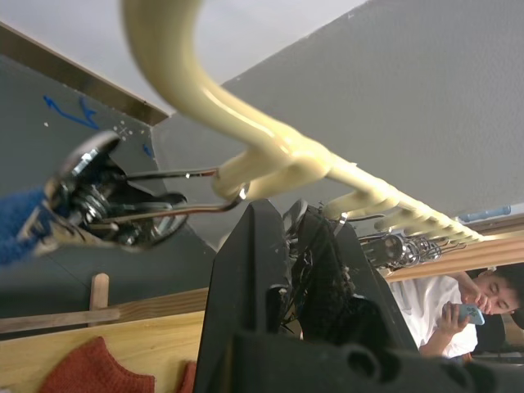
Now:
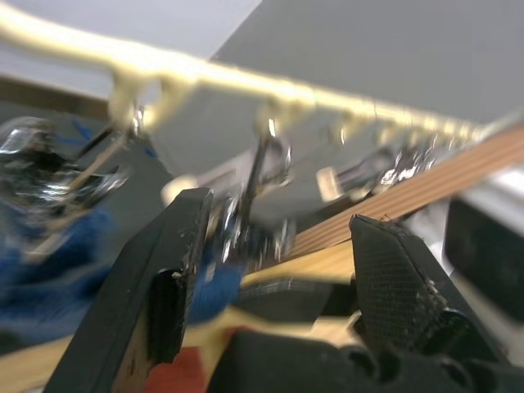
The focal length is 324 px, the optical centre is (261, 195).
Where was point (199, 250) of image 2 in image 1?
on the gripper
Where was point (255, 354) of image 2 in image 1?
on the gripper
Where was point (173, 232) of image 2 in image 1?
on the gripper
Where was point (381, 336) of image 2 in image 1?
on the gripper
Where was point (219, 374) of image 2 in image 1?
on the gripper
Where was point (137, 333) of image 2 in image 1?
on the gripper
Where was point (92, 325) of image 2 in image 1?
on the gripper
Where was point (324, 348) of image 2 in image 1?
on the gripper
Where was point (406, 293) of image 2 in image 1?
on the gripper
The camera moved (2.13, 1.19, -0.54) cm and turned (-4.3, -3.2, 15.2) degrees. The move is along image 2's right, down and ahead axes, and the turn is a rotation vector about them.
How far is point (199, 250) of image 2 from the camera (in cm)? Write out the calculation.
Match in image 1: it moves with the camera, so can't triangulate
Depth ≈ 7.7 cm
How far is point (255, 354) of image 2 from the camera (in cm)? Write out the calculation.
Match in image 1: it moves with the camera, so can't triangulate
Depth ≈ 4.3 cm
